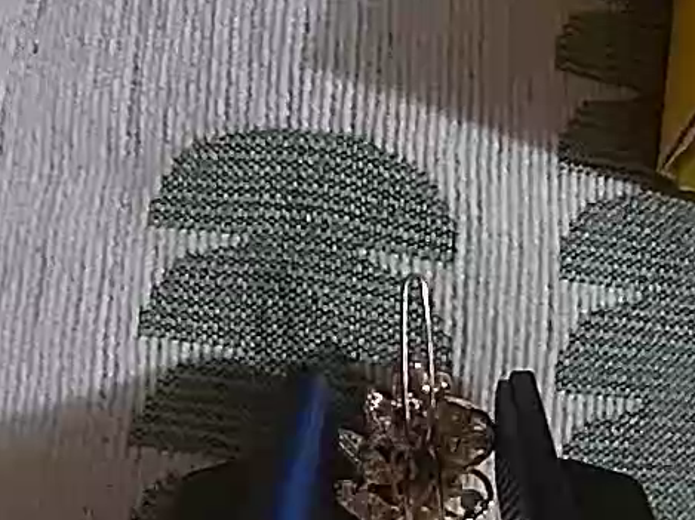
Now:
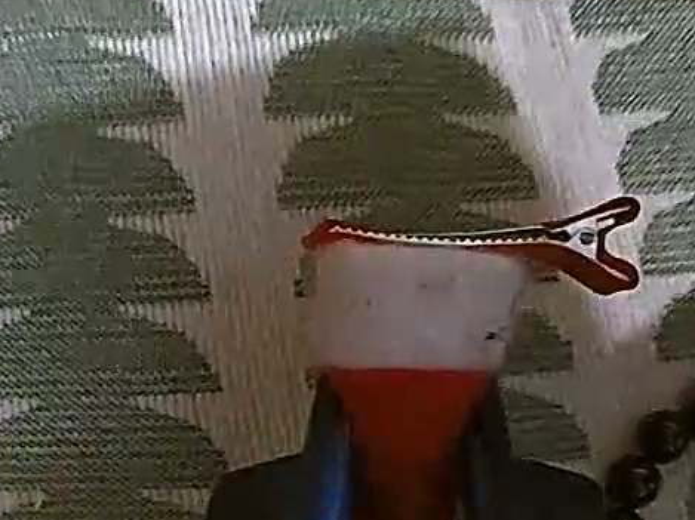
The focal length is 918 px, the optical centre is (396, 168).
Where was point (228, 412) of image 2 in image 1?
out of view
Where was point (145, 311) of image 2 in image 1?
out of view
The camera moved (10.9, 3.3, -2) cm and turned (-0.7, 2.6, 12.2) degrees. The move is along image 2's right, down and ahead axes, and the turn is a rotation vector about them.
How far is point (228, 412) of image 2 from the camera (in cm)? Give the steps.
Match in image 1: out of view, so can't triangulate
Depth ≈ 14.9 cm
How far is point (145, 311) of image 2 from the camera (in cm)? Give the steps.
Match in image 1: out of view, so can't triangulate
Depth ≈ 15.2 cm
